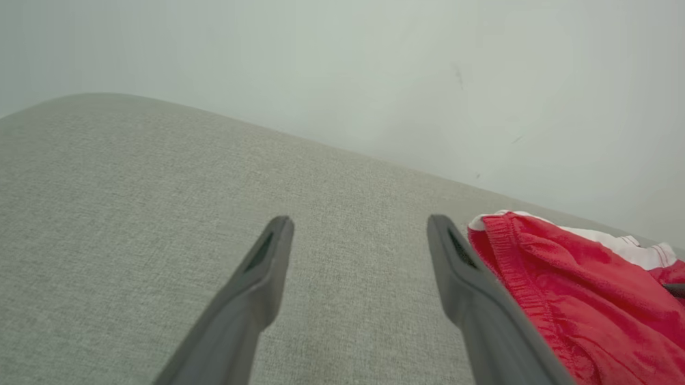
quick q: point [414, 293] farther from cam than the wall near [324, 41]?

no

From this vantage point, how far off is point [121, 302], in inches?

Maybe 6.8 inches.

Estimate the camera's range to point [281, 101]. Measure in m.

It's 0.621 meters away.

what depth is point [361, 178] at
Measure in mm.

It's 343 millimeters away.

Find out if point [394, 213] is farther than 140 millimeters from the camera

yes

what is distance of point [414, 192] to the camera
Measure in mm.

It's 341 millimeters away.

